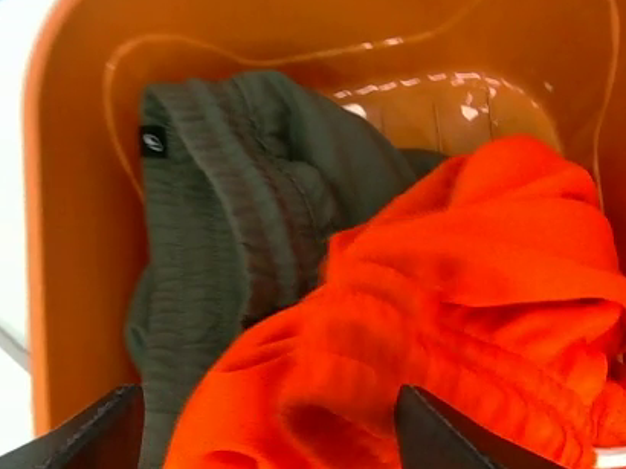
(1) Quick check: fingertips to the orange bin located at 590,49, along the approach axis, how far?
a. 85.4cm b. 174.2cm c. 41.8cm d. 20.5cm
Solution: d. 20.5cm
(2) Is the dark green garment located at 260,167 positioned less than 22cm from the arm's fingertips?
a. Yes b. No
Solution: a. Yes
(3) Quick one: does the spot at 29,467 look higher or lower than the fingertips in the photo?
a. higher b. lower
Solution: b. lower
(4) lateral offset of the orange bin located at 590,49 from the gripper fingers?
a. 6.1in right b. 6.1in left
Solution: a. 6.1in right
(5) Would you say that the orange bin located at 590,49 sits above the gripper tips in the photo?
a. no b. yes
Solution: b. yes
